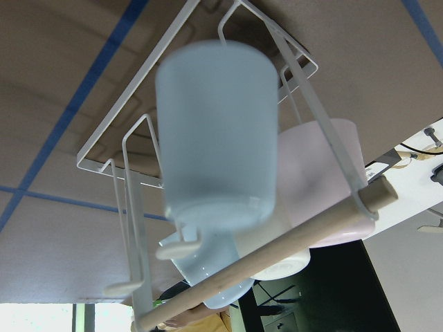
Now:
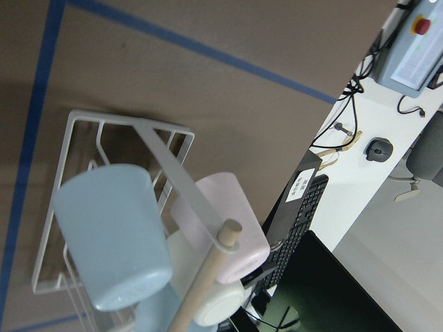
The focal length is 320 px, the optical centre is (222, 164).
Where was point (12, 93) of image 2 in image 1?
out of view
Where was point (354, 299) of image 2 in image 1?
[372, 309]
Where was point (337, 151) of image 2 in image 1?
[411, 157]
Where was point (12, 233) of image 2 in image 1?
[82, 94]
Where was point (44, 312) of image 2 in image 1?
[75, 191]
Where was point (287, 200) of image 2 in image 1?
hidden
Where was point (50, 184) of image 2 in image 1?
[143, 55]
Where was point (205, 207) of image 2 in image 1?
[340, 151]
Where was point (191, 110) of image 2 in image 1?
[328, 36]
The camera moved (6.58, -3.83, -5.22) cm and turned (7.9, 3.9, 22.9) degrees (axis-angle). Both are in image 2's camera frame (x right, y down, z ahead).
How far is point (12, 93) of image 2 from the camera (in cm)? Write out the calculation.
Match in image 1: out of view, so can't triangulate
Depth ~ 25.5 cm
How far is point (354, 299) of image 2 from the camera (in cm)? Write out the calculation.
Match in image 1: (372, 309)
Lens distortion: small
With the camera's turn undone = (372, 309) rotated by (-7.9, -3.9, -22.9) degrees = (408, 289)
Parallax in x = 408 - 354 = 54 px
Pixels from centre = 408 - 222 = 186 px
Depth = (focal length * move right - pixels from centre * move ahead) / parallax = (320 * 6.58 - 186 * (-5.22)) / 54 = (2105.6 - (-970.92)) / 54 = 3076.52 / 54 = 57.0 cm
